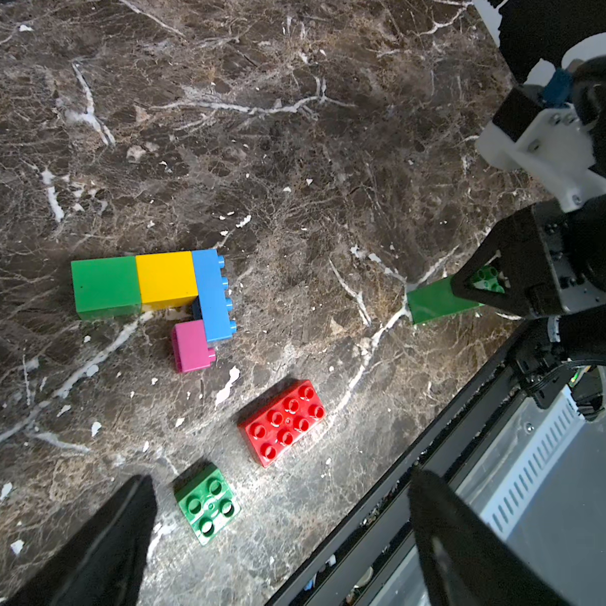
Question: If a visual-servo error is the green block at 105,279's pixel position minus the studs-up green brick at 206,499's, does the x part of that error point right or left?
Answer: left

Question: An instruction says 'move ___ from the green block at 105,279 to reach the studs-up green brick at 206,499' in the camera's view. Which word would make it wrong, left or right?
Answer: left

